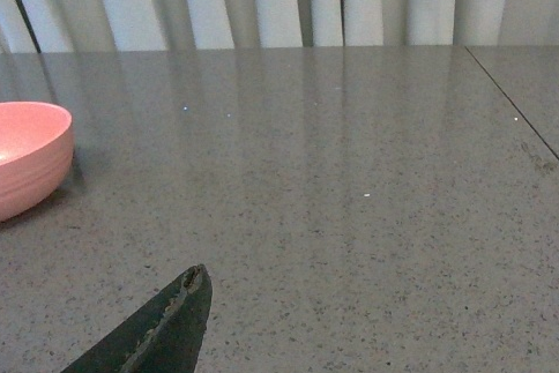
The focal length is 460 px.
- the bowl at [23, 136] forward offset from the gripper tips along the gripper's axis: 26.7cm
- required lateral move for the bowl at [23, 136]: Left
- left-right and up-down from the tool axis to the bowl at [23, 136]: Left by 27.8cm / down by 9.5cm
